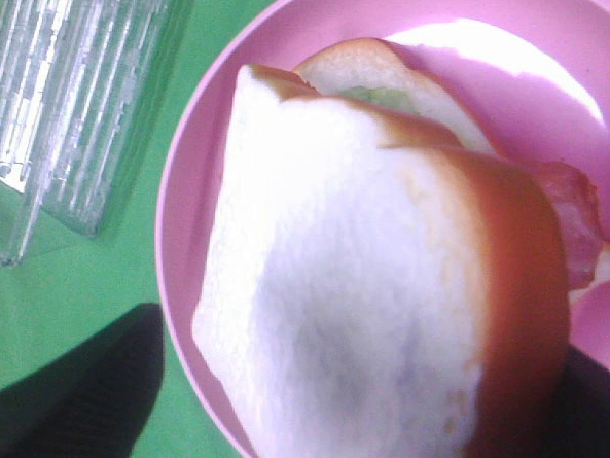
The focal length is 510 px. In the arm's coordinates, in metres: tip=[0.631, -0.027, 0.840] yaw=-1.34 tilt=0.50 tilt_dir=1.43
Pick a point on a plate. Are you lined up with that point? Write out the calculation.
Plate: at (551, 64)
Where the gripper would land: (428, 251)
Error right in the picture ≈ 0.037 m
Error up in the picture ≈ 0.070 m
Picture right, in the arm's axes = (cos(yaw), sin(yaw)) = (cos(-1.34), sin(-1.34)) = (0.229, -0.973)
Picture up, in the arm's axes = (-sin(yaw), cos(yaw)) = (0.973, 0.229)
Move = error right × picture right + error up × picture up = 0.037 × (0.229, -0.973) + 0.070 × (0.973, 0.229) = (0.077, -0.020) m
New position = tip + move = (0.631, -0.027) + (0.077, -0.020) = (0.708, -0.047) m
Distance to move = √(0.077² + (-0.020)²) = 0.080 m
Lined up (within 0.02 m)? 0.080 ≥ 0.02, so no
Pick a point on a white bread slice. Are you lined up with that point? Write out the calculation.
White bread slice: at (366, 63)
Where the gripper would land: (428, 251)
Error right in the picture ≈ -0.024 m
Error up in the picture ≈ 0.071 m
Picture right, in the arm's axes = (cos(yaw), sin(yaw)) = (cos(-1.34), sin(-1.34)) = (0.229, -0.973)
Picture up, in the arm's axes = (-sin(yaw), cos(yaw)) = (0.973, 0.229)
Move = error right × picture right + error up × picture up = -0.024 × (0.229, -0.973) + 0.071 × (0.973, 0.229) = (0.064, 0.040) m
New position = tip + move = (0.631, -0.027) + (0.064, 0.040) = (0.695, 0.013) m
Distance to move = √(0.064² + 0.040²) = 0.075 m
Lined up (within 0.02 m)? 0.075 ≥ 0.02, so no
